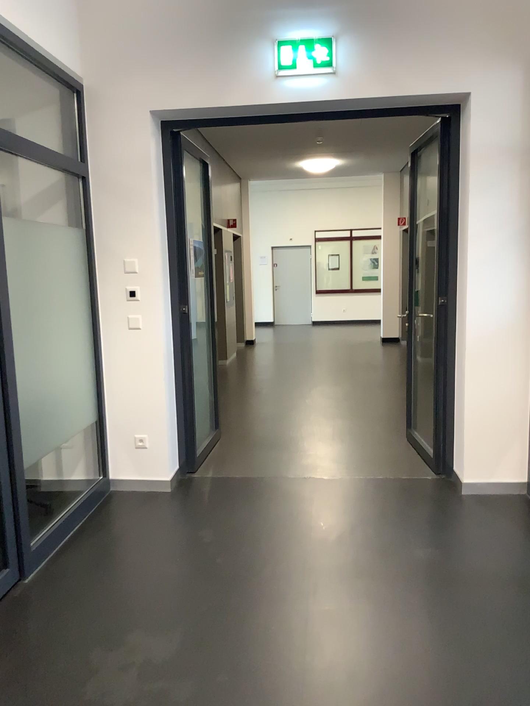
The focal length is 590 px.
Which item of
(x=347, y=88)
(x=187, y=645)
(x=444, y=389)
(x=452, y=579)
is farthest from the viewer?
(x=444, y=389)

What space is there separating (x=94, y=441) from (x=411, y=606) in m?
2.36

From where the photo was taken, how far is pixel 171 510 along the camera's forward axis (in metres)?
3.62

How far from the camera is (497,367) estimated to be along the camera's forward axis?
11.8 feet

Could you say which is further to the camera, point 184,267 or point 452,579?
point 184,267

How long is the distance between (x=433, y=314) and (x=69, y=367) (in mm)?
2503

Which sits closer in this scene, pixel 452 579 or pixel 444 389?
pixel 452 579

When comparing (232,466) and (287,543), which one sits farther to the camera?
(232,466)

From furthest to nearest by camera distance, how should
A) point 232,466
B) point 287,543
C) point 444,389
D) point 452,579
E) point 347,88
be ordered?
point 232,466, point 444,389, point 347,88, point 287,543, point 452,579

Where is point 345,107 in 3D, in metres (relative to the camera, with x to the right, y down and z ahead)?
(0.47, -1.46, 3.55)

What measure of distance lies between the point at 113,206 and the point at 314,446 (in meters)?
2.38

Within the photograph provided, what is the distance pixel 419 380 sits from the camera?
4523 millimetres

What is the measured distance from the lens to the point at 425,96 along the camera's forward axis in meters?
3.46

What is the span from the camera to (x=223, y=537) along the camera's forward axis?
10.6 feet

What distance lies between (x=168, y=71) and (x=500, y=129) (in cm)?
201

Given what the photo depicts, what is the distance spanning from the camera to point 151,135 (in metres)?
3.64

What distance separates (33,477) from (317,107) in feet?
9.82

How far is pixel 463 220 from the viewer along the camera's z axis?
362 cm

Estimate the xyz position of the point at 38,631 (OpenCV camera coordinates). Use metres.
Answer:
(-0.94, 1.16, 2.44)

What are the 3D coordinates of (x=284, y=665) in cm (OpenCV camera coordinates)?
(7, 117, 220)

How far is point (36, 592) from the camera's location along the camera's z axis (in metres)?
2.72

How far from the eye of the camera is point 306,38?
3.46 metres

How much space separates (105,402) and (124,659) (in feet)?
6.38
